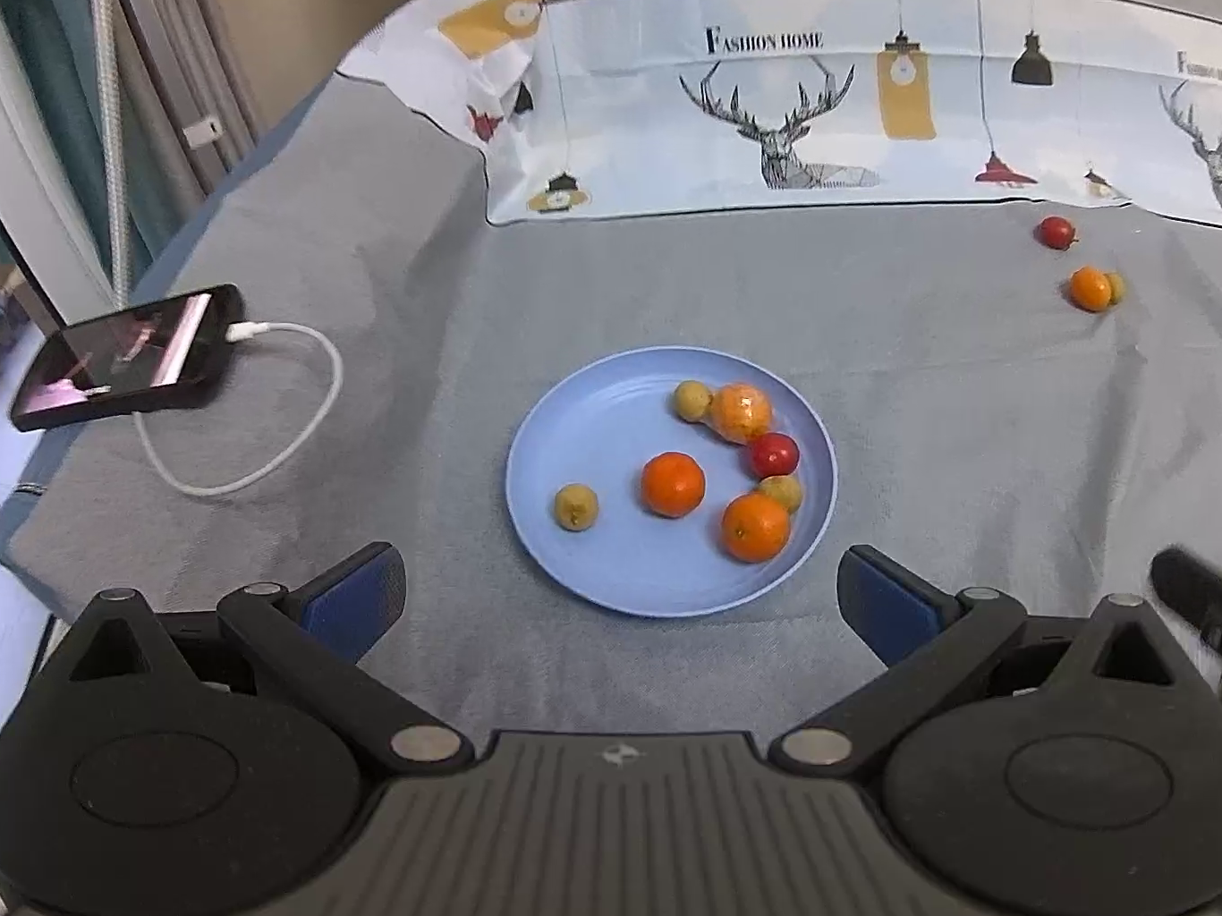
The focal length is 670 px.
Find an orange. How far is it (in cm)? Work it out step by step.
Position in the image: (672, 479)
Endpoints: (640, 484), (705, 484)
Size in the image = 705 - 640 = 65 px
Physical size ≈ 3.7 cm
Distance = focal length * physical size / size in the image = 670 * 3.7 / 65 = 38.1 cm
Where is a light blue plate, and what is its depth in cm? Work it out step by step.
Position in the image: (607, 419)
Endpoints: (505, 482), (835, 482)
Size in the image = 835 - 505 = 330 px
Physical size ≈ 19.6 cm
Distance = focal length * physical size / size in the image = 670 * 19.6 / 330 = 39.8 cm
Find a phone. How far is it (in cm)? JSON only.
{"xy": [160, 354], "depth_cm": 28.0}
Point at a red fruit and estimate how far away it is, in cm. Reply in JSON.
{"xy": [771, 452], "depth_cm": 39.0}
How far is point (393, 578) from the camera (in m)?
0.130
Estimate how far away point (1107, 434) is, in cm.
38.8
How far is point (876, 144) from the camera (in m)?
0.654
